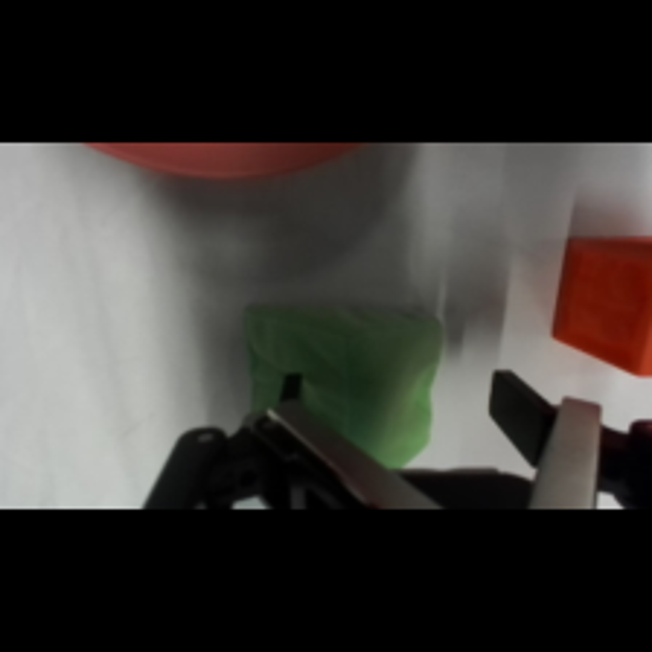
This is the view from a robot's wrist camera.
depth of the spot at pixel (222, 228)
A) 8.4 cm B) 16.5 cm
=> B
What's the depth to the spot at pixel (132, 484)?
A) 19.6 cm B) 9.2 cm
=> A
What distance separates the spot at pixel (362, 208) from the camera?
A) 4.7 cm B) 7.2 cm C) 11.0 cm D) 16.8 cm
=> D
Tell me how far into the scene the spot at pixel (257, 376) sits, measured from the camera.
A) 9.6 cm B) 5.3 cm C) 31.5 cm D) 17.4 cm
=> D
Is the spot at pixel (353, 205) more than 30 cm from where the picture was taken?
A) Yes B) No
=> B
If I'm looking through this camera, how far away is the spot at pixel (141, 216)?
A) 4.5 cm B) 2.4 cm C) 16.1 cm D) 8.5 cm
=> C
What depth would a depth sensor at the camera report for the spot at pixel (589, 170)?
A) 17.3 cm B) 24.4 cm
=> A
